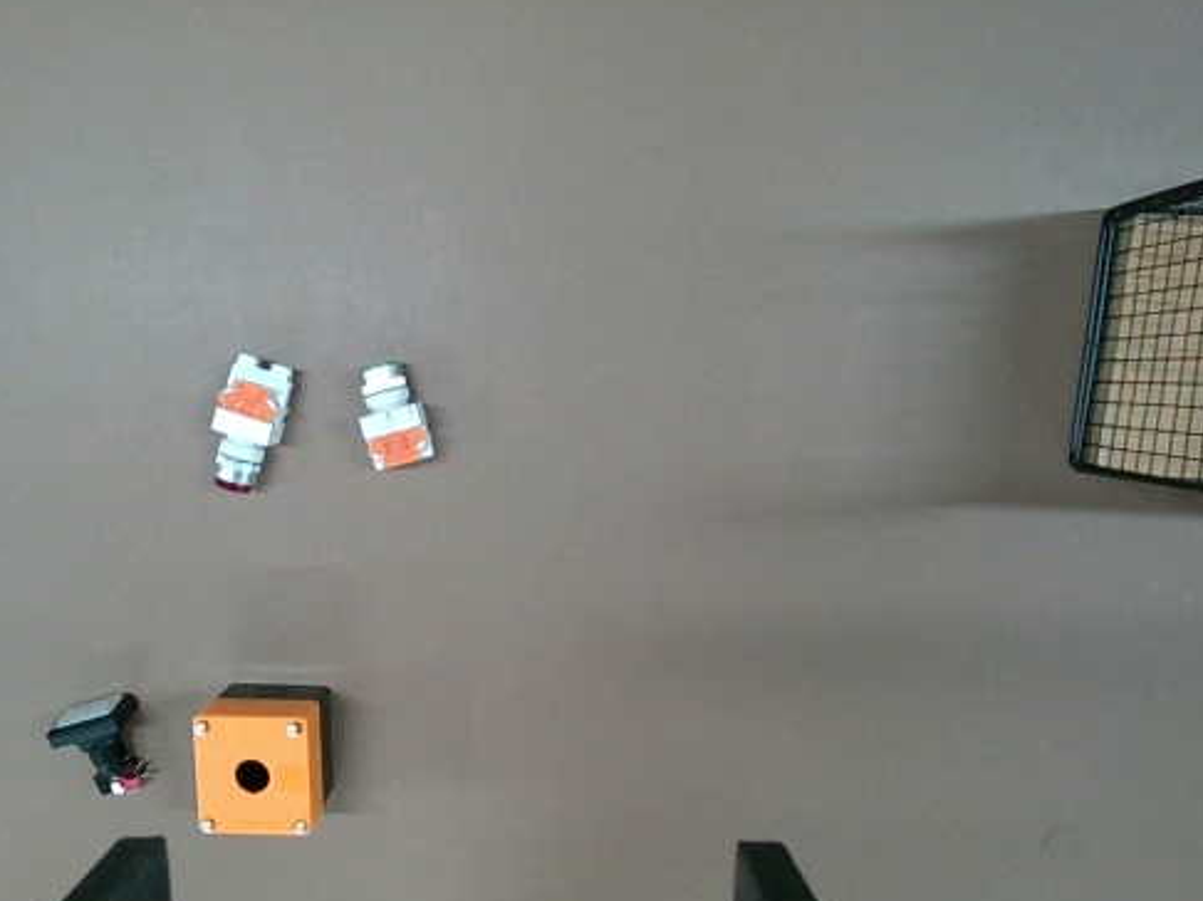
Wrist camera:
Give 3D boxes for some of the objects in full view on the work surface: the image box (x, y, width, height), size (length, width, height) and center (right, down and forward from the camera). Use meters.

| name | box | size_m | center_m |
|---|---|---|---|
| orange box | [193, 683, 141, 154] | [0.082, 0.079, 0.062] | [-0.210, 0.193, 0.591] |
| small black device | [47, 693, 104, 102] | [0.065, 0.051, 0.031] | [-0.334, 0.198, 0.601] |

